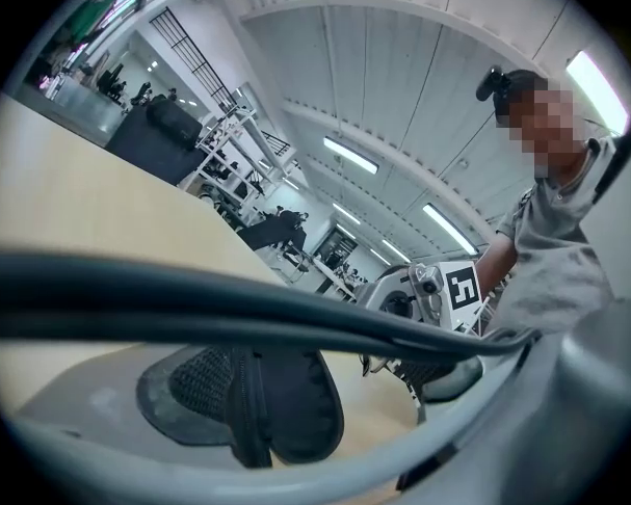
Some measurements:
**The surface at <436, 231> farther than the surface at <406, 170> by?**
approx. 0.91 m

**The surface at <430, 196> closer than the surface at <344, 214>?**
yes

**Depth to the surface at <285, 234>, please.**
approx. 1.34 m

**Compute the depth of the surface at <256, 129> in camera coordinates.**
approx. 2.25 m

